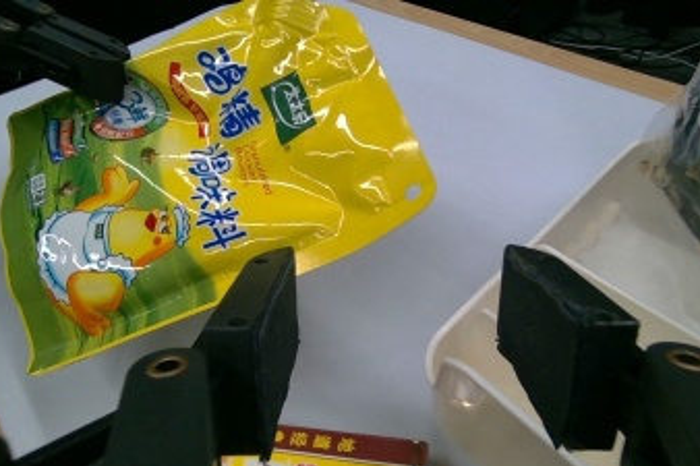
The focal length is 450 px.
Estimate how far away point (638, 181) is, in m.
0.29
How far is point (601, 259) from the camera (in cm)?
27.5
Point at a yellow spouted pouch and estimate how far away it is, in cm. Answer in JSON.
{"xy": [251, 156], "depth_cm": 21.0}
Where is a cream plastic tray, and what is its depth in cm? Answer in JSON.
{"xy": [620, 235], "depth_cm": 28.6}
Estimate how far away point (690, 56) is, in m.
1.64
